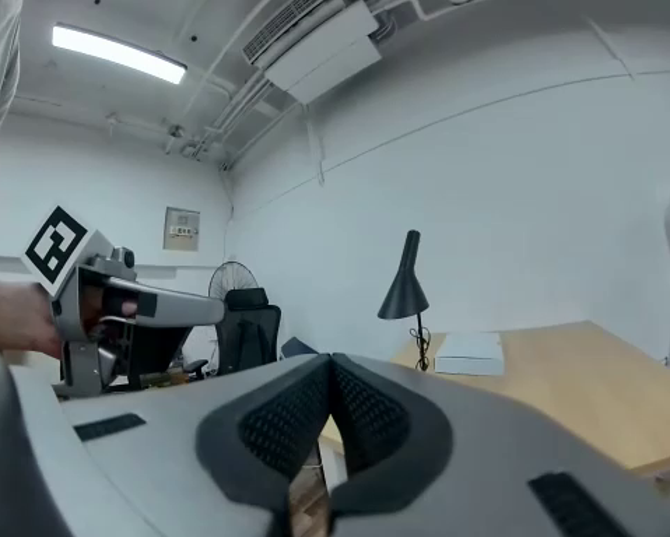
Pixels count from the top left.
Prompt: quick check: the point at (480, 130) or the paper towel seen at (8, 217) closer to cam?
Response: I don't see the paper towel anywhere in the frame.

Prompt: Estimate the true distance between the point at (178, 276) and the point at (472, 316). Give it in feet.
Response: Straight line: 9.9 ft.

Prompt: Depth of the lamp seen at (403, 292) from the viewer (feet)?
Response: 1.8 ft, roughly.

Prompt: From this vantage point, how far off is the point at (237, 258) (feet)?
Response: 9.1 ft, roughly.

